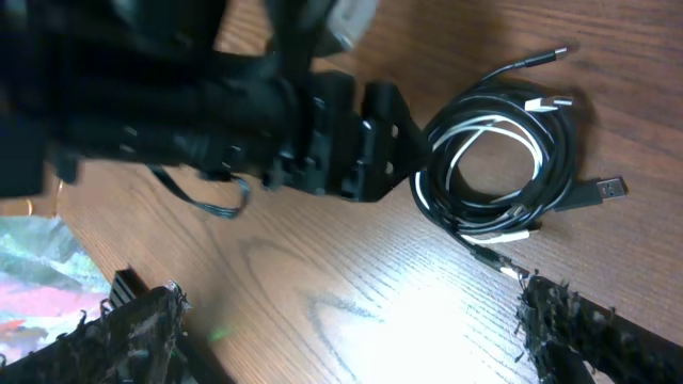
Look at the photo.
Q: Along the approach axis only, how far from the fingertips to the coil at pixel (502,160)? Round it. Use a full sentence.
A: The forward distance from the fingertips along the gripper's axis to the coil at pixel (502,160) is 7 in.
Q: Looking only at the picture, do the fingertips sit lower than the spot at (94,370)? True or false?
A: False.
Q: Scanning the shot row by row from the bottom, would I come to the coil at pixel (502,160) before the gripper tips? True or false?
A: False.
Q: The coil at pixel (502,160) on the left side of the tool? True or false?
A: false
